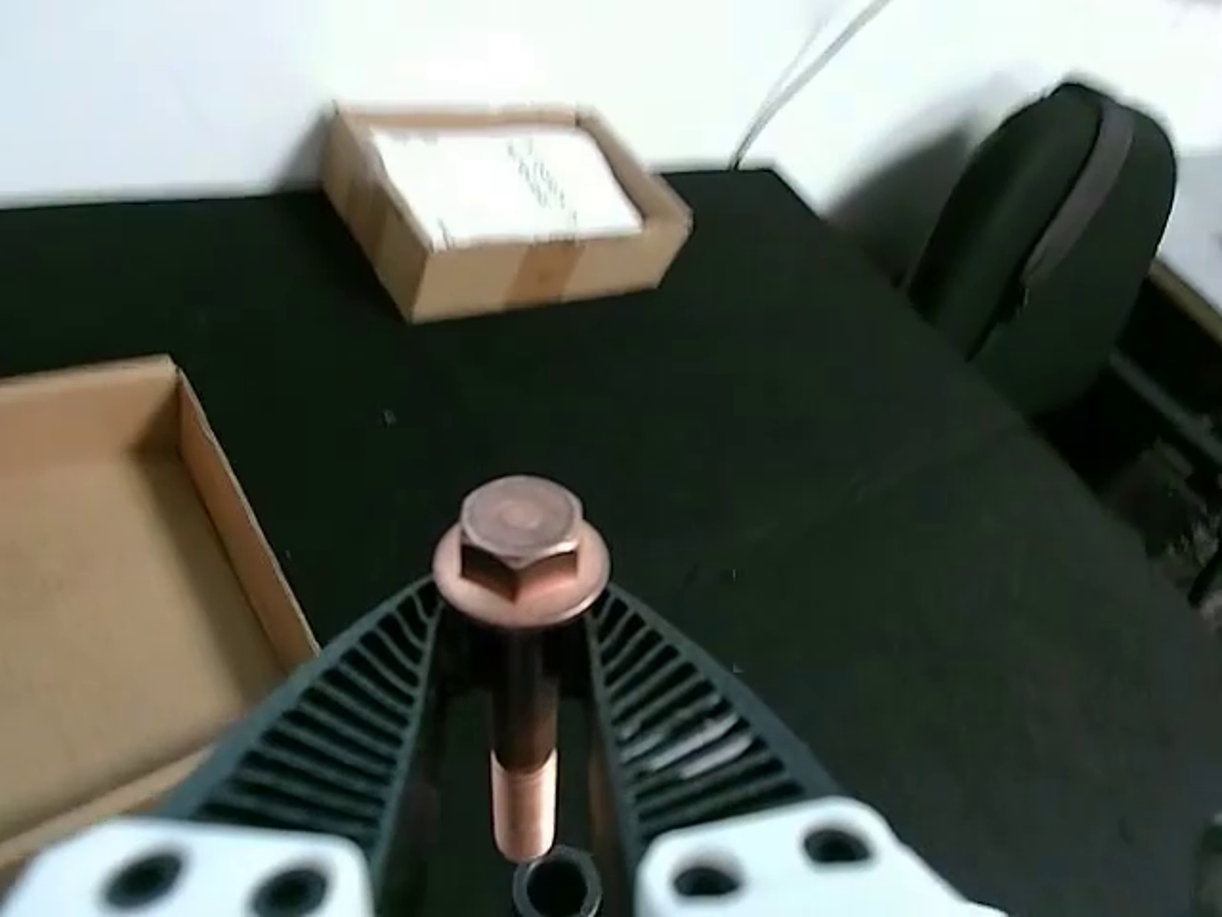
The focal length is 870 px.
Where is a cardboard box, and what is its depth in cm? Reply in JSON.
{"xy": [503, 276], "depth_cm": 43.8}
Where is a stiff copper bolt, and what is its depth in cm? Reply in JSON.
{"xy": [524, 564], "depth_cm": 10.7}
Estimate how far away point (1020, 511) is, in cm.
54.0
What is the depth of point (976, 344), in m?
0.908
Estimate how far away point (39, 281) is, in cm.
35.7
